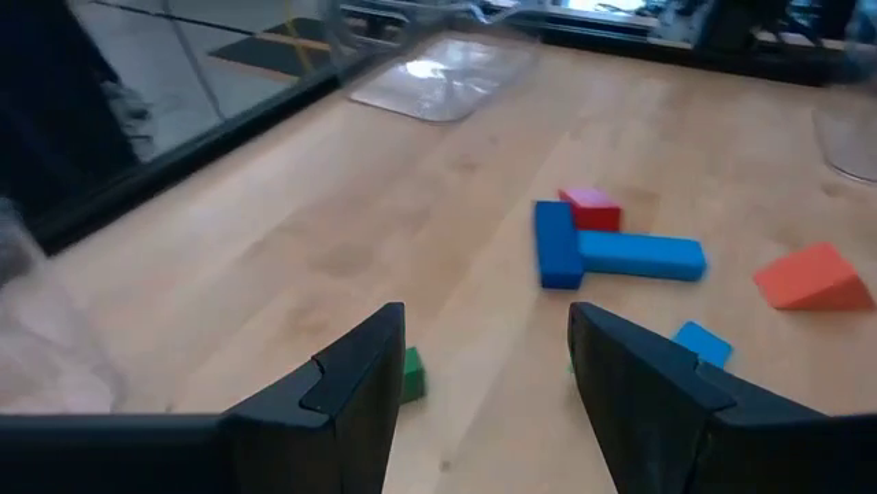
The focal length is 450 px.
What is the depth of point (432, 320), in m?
0.256
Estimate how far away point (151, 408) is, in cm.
21.8
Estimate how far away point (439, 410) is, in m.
0.215
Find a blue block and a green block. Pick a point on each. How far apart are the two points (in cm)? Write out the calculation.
Blue block: at (650, 255), depth: about 27.2 cm
Green block: at (415, 372), depth: about 20.6 cm
Difference in the image plane: about 15.0 cm
Depth difference = 27.2 - 20.6 = 6.6 cm
Distance = sqrt(difference in the image plane^2 + depth difference^2) = sqrt(15.0^2 + 6.6^2) = 16.4 cm
